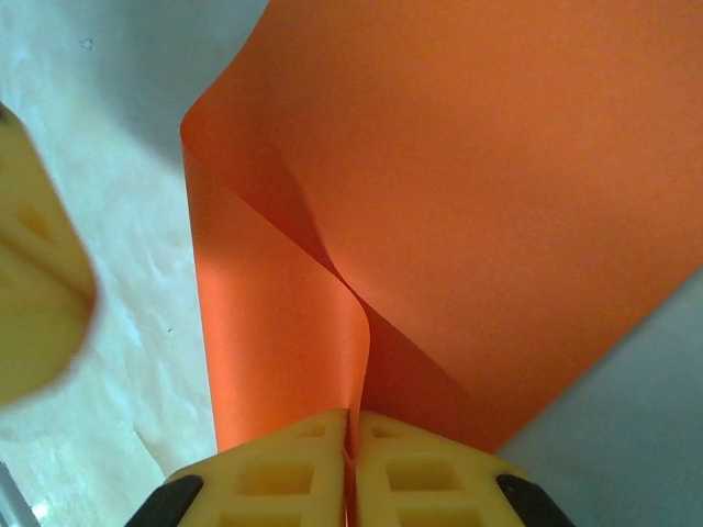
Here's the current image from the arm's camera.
1. Q: distance between point (154,348) and point (491,237) (millimeters)? No need to be exact.
Close to 102 millimeters.
2. Would you say point (524,276) sits under 58 millimeters away from the camera?
No
3. What's the length of the vector from point (264,381) to point (687,474) (millimeters)? No need to be exact.
They're about 81 millimeters apart.
4. I want to know how far point (264,381) is from the camera. Report lengths in millimeters. No need to be exact.
102 millimeters.
